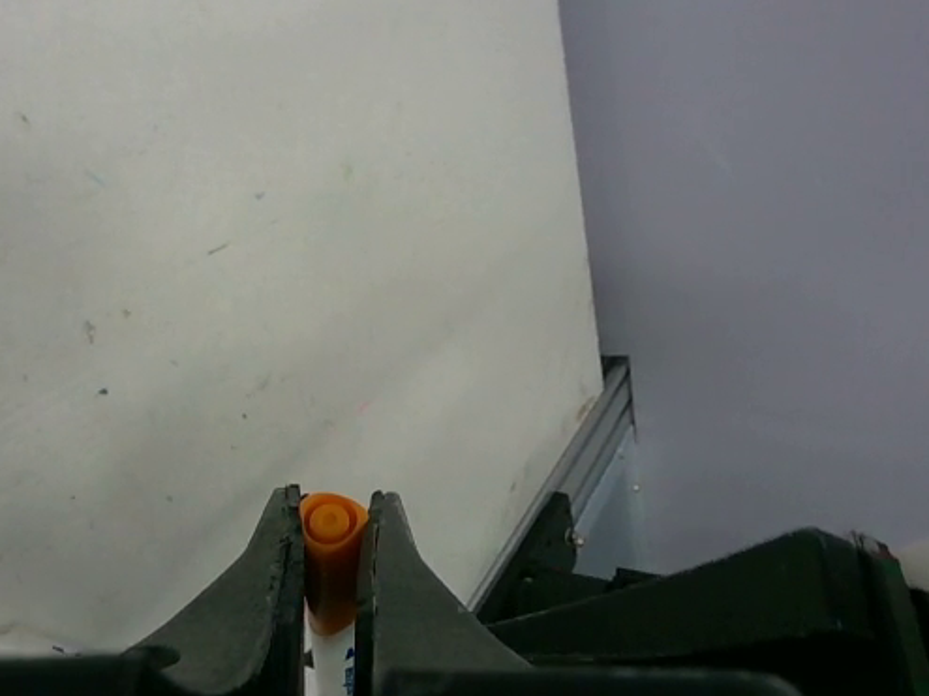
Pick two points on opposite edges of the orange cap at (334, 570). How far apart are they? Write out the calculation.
Actual size ≈ 2.7 cm
Opposite edges: (334, 494), (334, 633)
Size in pixels = 633 - 494 = 139 px
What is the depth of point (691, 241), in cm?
62.8
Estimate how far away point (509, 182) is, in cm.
49.0
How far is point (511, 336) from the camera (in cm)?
50.6
